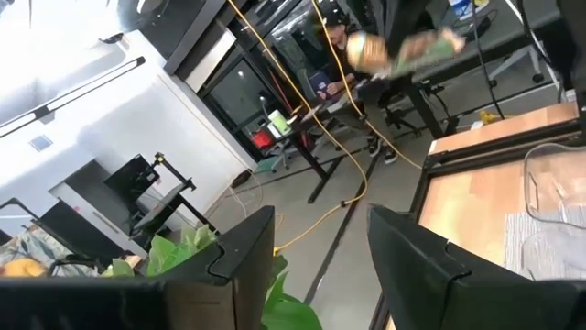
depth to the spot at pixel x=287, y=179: 4.64 m
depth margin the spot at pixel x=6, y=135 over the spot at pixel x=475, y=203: 2.78 m
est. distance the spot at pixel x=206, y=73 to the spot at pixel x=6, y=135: 2.53 m
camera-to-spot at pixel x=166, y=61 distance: 4.54 m
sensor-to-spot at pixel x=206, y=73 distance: 4.57 m
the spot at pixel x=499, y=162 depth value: 0.67 m
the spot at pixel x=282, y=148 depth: 5.26 m
